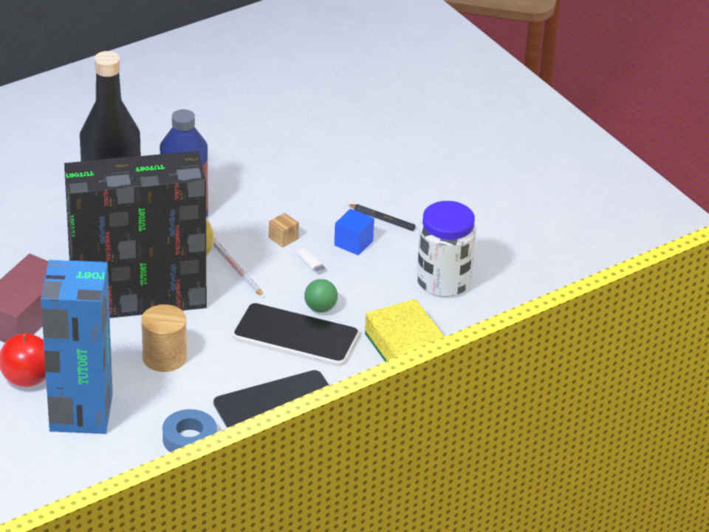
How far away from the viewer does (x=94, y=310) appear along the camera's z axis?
2682 millimetres

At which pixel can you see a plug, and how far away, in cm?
(311, 260), 305.6 cm

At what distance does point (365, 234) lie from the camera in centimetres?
307.9

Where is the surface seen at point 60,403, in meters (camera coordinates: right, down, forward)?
(-0.345, 0.161, 2.773)

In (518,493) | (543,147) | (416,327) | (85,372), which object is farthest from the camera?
(543,147)

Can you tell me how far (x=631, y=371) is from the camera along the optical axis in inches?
99.54

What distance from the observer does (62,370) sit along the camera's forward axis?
2.74m

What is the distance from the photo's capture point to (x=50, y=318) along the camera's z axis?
8.829 ft

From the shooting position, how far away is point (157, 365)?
2.89m

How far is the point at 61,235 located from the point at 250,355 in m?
0.34

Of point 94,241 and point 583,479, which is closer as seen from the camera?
point 583,479

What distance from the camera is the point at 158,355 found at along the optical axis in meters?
2.88

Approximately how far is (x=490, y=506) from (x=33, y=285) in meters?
0.72

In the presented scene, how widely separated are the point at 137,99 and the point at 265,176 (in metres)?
0.25

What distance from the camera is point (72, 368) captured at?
2.74 m

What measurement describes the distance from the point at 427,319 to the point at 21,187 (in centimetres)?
61.3

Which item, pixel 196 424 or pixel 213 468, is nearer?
pixel 213 468

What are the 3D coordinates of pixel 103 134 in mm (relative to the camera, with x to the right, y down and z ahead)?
(-310, -162, 2921)
